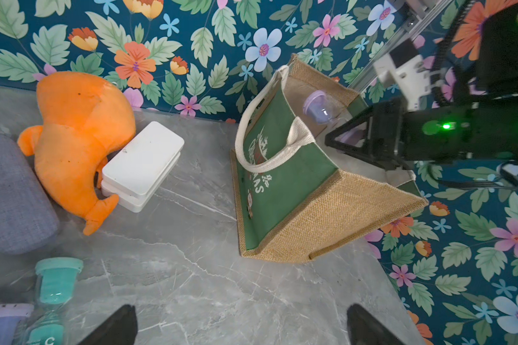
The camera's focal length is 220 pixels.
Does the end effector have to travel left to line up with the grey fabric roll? Yes
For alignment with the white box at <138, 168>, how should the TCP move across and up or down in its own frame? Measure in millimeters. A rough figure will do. left 160, down 28
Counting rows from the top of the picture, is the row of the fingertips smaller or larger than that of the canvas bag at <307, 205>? Larger
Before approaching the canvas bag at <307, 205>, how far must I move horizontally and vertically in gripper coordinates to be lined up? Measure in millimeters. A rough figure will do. right 81, down 52
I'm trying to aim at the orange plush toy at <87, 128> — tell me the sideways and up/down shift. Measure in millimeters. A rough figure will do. left 215, up 28
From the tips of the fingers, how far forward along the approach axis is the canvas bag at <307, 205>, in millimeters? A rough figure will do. 179
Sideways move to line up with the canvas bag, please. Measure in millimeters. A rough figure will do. right 81
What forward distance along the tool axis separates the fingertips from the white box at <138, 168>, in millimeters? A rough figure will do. 242
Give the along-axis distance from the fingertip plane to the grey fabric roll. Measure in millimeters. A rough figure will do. 163
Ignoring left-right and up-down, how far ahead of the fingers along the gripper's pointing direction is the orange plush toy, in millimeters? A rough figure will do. 238
